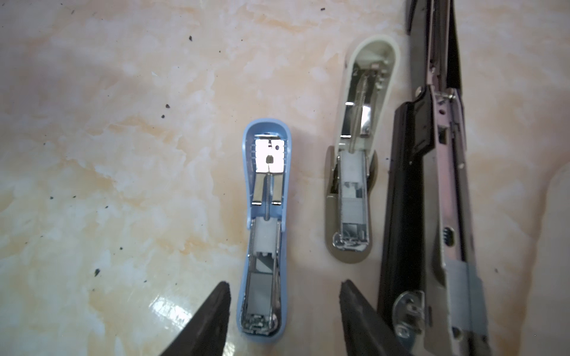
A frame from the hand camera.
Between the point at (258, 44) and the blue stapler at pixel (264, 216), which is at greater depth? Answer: the point at (258, 44)
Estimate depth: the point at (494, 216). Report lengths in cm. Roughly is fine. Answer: approximately 13cm
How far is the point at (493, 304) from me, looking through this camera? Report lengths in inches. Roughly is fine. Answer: approximately 4in
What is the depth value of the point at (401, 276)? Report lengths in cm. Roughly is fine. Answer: approximately 11cm
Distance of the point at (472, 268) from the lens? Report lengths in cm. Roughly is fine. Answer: approximately 9cm
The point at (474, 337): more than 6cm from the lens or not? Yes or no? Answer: yes
